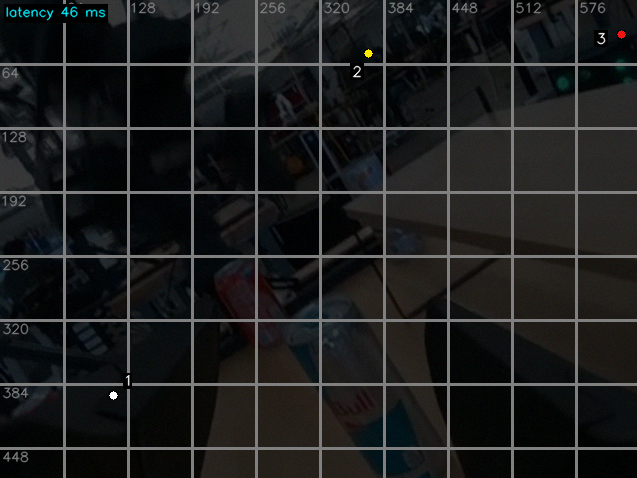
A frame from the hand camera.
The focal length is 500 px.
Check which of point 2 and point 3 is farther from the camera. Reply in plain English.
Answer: When point 2 and point 3 are compared by camera distance, the farther is point 2.
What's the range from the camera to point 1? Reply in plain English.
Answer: Point 1 is at a depth of 63 mm.
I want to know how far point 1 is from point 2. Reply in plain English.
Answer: Measured point to point, point 1 and point 2 are 4900 mm apart.
